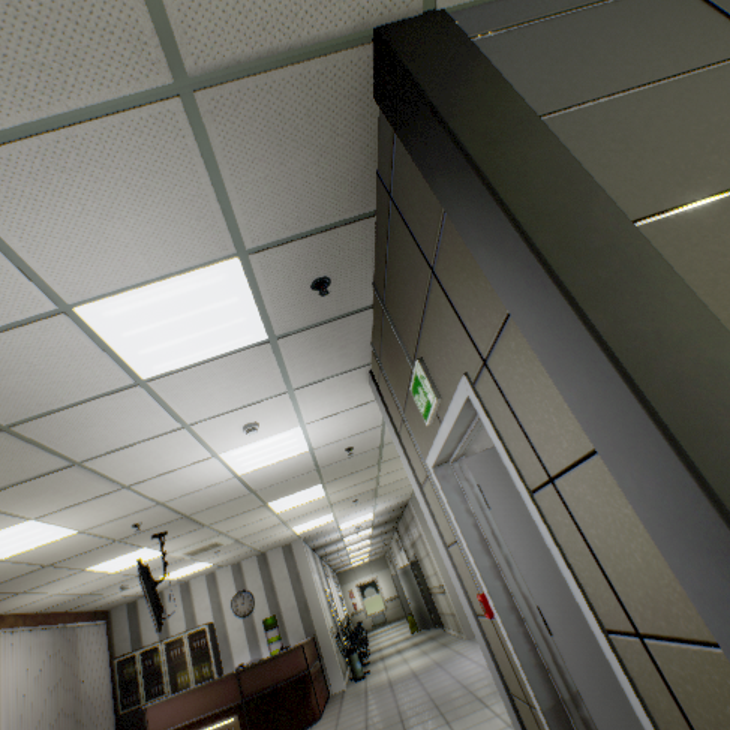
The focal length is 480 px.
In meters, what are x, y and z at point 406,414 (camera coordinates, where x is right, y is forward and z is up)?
(0.31, 3.80, -0.37)

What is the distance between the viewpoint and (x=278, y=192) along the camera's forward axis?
2.34 meters

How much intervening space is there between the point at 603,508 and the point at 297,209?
1906 millimetres

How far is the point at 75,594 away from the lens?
8773 mm

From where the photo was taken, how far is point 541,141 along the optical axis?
153cm

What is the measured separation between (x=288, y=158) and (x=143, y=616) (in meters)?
12.8

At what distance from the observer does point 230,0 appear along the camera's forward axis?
1532 millimetres

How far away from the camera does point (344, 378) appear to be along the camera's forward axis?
4.63 m

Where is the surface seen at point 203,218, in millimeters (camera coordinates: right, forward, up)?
(-814, 2290, 736)

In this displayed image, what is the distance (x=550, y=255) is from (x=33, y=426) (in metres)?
3.63

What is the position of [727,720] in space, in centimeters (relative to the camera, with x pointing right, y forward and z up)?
(90, 134, -89)

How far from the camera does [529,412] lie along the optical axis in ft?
5.85

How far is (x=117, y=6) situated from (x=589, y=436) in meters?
1.96

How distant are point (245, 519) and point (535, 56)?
8036mm

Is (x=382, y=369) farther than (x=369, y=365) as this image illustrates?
No

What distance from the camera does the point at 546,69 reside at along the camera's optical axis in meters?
1.73

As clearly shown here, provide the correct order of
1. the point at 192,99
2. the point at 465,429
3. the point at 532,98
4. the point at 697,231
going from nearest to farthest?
the point at 697,231
the point at 532,98
the point at 192,99
the point at 465,429

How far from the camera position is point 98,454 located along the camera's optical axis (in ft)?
13.5

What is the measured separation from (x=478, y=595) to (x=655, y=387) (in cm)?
263

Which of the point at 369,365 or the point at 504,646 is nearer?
the point at 504,646

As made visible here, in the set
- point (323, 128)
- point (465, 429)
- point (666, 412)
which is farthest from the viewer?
point (465, 429)

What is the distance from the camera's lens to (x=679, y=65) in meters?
1.73

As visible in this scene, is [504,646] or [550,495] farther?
[504,646]
